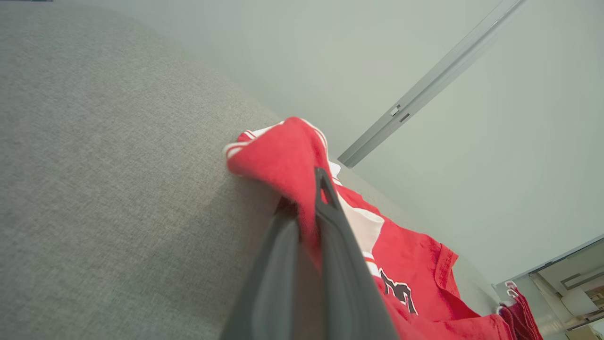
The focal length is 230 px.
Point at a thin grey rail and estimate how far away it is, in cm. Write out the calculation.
Position in the image: (424, 89)
Opposite edges: (426, 73), (442, 90)
Size in pixels = √((442 - 426)² + (90 - 73)²) = 23 px
Real size ≈ 6.1 cm
Depth = focal length × real size / size in pixels = 230 × 6.1 / 23 = 61.0 cm
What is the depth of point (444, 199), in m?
0.789
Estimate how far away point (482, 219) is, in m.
0.818
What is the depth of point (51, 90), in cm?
16.7
